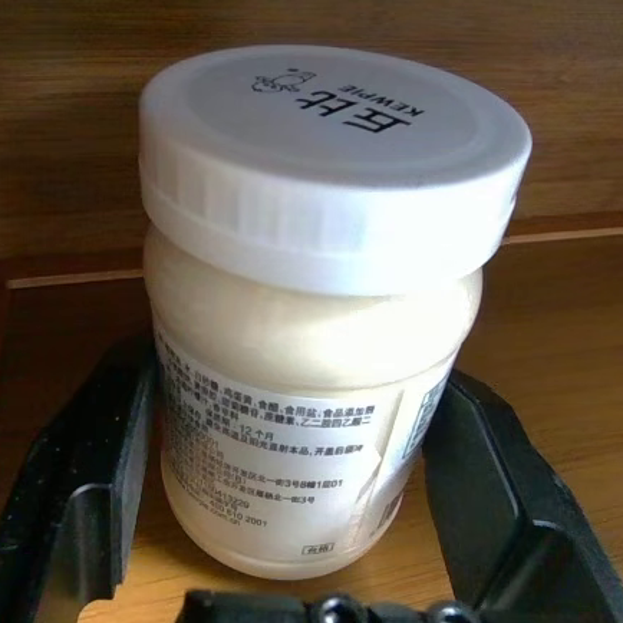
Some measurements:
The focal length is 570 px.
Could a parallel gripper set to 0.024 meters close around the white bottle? No
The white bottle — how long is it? 0.090 meters
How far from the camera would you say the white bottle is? 0.058 meters
